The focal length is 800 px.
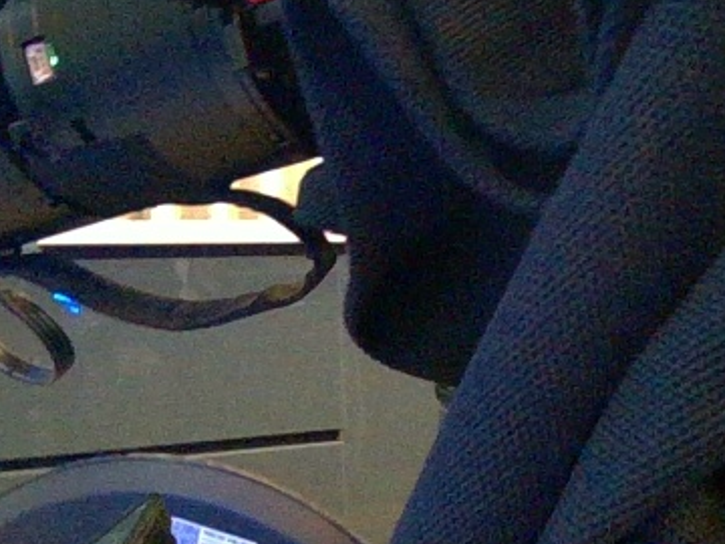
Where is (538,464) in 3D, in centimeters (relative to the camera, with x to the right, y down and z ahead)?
(1.6, 1.7, 7.0)

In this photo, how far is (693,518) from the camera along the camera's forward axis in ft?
0.23

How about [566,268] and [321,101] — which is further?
[321,101]

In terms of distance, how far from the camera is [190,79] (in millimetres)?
133

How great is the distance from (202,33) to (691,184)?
88 millimetres

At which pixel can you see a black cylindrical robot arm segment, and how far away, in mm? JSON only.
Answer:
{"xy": [75, 97], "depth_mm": 141}

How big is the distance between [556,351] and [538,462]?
0.01 metres

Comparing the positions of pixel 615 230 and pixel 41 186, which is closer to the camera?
pixel 615 230

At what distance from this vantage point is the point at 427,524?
7.6cm

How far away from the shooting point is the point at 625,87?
66 millimetres

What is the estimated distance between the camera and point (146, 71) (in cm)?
13.5

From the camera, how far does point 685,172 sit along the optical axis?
0.211ft

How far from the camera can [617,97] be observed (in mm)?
67

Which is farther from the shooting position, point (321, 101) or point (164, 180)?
point (164, 180)

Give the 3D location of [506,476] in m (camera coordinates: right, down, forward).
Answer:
(0.013, 0.019, 0.071)

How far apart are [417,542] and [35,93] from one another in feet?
0.35

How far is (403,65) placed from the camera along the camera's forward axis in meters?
0.08

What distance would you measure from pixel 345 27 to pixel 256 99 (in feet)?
0.16
